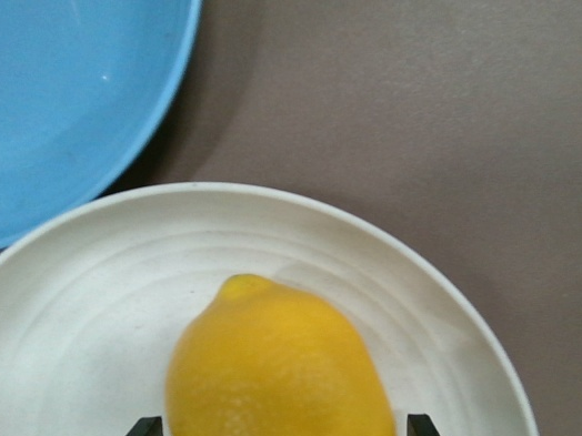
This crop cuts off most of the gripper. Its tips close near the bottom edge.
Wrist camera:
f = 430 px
[request] Which is closer to the gripper's jaws: the lemon, or the cream plate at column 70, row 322?
[reply] The lemon.
